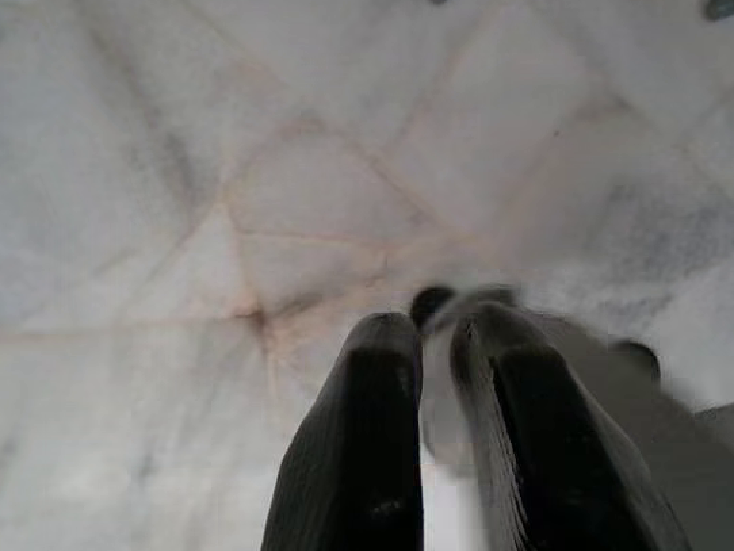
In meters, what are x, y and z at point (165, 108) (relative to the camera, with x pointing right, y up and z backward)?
(-0.229, 0.190, -0.647)

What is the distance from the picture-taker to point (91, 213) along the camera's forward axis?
0.649 m

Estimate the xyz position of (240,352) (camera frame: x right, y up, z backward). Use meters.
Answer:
(-0.145, -0.089, -0.643)

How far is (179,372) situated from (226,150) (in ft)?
0.858

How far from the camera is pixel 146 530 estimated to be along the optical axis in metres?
0.648

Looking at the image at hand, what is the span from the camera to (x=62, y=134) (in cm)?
65.1

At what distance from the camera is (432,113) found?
2.100ft

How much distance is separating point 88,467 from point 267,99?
18.65 inches

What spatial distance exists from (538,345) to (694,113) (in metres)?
0.688

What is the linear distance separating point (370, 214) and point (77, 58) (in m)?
0.378

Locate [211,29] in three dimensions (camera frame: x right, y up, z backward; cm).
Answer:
(-17.6, 28.2, -64.7)

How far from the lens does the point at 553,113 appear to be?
63.4cm

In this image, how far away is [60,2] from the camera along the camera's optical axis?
653 mm

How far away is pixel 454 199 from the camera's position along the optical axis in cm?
63.8

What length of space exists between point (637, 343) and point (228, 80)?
1.850 feet

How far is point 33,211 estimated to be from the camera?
2.137 feet

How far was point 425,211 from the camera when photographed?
2.097 ft

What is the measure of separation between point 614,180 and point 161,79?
1.755ft
